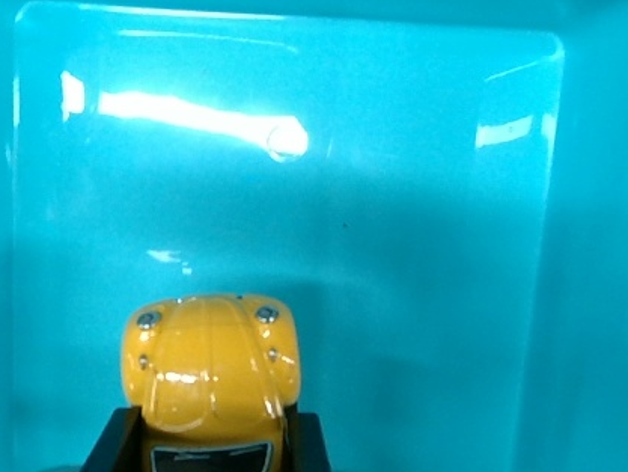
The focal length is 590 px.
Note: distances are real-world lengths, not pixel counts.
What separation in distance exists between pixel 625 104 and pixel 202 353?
0.17 meters

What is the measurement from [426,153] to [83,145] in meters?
0.14

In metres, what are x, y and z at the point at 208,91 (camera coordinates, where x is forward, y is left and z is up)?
(0.233, 0.043, 0.058)

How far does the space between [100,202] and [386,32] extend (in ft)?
0.44

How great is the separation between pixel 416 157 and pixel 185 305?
0.419 ft

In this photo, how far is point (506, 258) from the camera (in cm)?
25.6

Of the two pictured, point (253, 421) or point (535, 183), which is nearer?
point (253, 421)

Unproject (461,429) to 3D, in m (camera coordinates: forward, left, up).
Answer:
(0.263, -0.064, -0.085)

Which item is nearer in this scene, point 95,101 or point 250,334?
point 250,334

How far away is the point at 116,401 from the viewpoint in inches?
9.47

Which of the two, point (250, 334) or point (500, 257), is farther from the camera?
point (500, 257)

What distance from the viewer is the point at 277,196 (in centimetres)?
24.2

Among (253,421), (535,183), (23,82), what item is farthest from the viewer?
(535,183)

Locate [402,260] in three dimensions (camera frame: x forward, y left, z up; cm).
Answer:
(25.1, -3.7, -1.0)

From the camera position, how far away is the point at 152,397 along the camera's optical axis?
14.1 centimetres

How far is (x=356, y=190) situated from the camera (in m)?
0.25

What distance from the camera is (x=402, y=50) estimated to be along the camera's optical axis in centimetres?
24.1

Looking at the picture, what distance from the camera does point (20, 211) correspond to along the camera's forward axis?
0.746ft

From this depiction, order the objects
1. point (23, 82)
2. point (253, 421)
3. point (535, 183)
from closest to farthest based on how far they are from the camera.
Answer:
point (253, 421), point (23, 82), point (535, 183)

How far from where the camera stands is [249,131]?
0.779 feet

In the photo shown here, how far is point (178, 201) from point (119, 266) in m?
0.04

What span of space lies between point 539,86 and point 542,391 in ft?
0.42

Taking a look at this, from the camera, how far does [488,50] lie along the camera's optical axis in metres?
0.24
